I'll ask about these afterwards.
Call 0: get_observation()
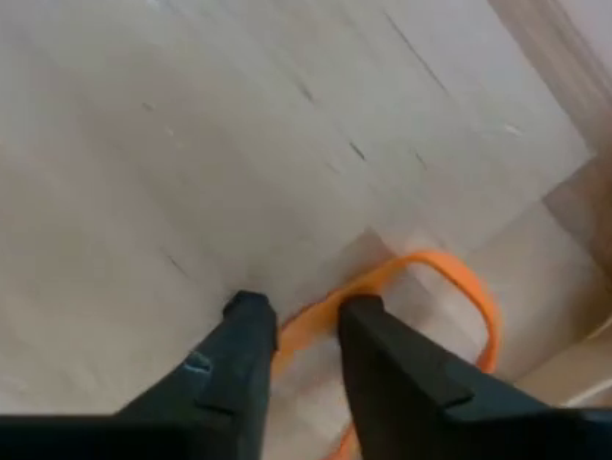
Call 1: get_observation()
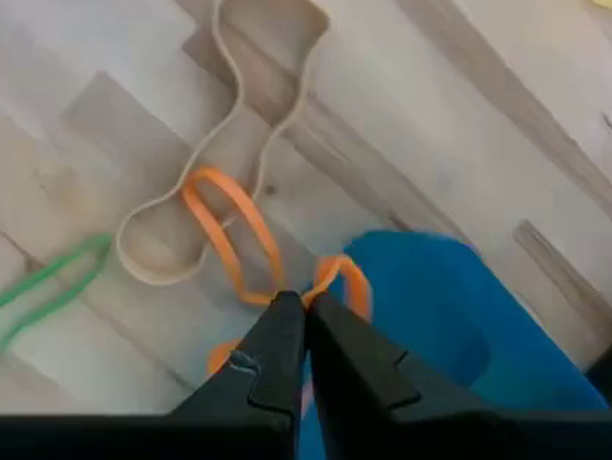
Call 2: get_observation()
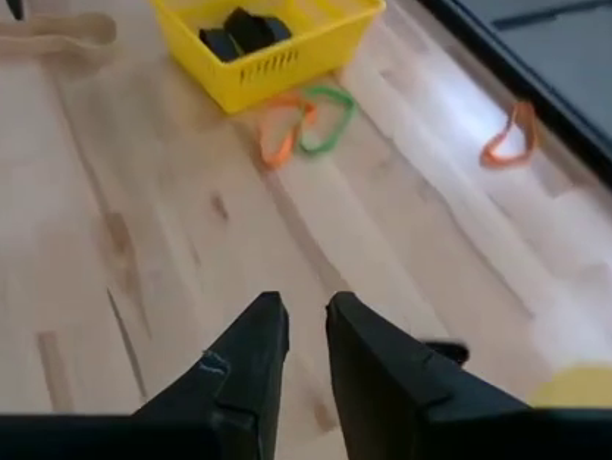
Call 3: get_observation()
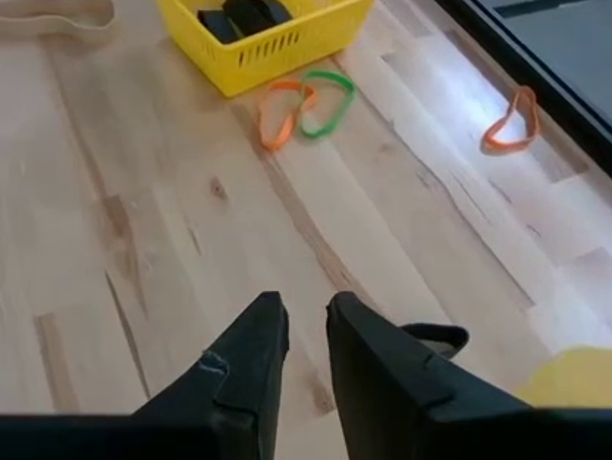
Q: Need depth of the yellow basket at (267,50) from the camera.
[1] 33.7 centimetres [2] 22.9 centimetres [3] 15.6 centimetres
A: 1
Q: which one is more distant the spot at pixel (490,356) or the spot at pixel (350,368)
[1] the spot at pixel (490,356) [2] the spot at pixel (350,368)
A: 1
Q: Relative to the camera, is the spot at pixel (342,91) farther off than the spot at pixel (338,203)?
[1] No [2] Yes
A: 2
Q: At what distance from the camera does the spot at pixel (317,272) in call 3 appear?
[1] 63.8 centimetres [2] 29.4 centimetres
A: 2
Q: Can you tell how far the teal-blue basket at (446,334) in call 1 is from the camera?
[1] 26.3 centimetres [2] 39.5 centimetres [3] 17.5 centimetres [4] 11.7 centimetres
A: 1
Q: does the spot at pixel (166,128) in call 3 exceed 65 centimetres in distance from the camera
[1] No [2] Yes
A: 1
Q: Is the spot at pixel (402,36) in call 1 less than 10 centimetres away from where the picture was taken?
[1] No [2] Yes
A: 1
